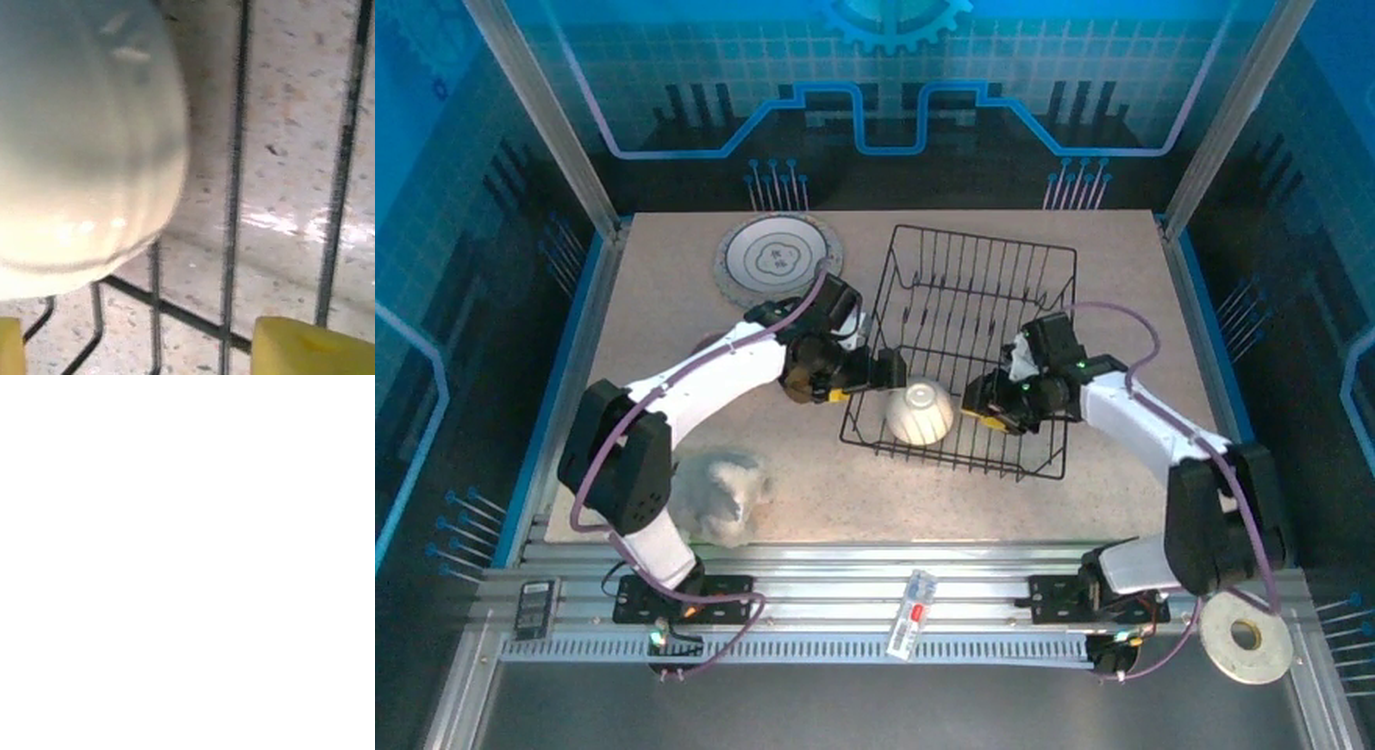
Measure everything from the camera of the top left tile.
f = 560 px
Measured from the camera, the closer of pixel (148, 11) and pixel (323, 263) is pixel (148, 11).
The vector from pixel (36, 191) to pixel (330, 29) has a length of 8.2 cm.
Seen from the camera, pixel (330, 29) lies at a depth of 13.9 cm.
The 3D distance between pixel (323, 263) and pixel (148, 11) comes to 8.7 cm.
